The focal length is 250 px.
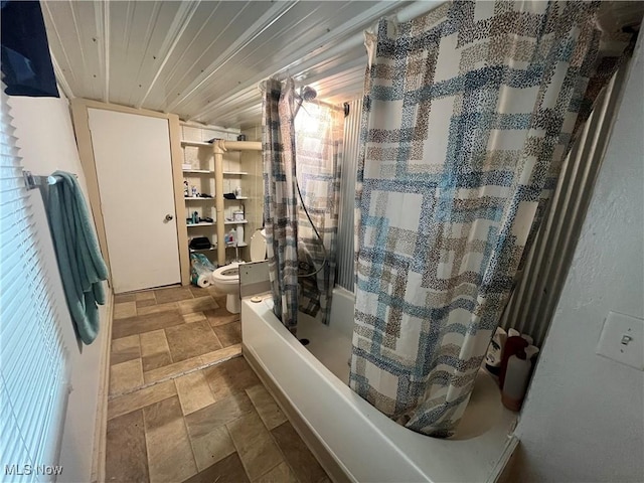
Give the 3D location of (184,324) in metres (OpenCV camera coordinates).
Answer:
(-1.36, 0.82, 2.42)

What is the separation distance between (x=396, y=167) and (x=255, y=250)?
6.84ft

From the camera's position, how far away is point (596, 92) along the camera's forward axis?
813 millimetres

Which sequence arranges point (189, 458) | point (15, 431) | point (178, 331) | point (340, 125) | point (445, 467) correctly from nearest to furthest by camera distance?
point (15, 431), point (445, 467), point (189, 458), point (340, 125), point (178, 331)

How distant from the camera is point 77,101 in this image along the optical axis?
233 cm

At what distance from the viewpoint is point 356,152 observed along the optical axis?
6.01 ft

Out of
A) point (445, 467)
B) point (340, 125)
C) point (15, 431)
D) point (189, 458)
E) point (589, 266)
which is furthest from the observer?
point (340, 125)

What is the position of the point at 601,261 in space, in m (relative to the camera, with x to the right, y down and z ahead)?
(0.69, 0.05, 0.60)

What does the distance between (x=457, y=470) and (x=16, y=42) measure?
184cm

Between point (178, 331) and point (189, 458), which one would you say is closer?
point (189, 458)

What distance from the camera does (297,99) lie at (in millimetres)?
1640

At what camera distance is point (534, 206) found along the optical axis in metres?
0.74

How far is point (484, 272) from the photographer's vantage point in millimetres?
849

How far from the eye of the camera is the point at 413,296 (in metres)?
0.94

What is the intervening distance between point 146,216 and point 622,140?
11.7 feet

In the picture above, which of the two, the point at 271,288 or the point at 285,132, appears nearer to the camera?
the point at 285,132

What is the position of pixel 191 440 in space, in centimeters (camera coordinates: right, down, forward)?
(-73, 112, 138)

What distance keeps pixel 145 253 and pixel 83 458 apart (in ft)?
7.64

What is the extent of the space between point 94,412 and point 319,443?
126 centimetres

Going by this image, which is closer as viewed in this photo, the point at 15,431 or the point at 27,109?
the point at 15,431

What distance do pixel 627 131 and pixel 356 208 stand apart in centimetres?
75

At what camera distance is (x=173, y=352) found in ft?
6.69

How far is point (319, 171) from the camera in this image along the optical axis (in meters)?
1.91
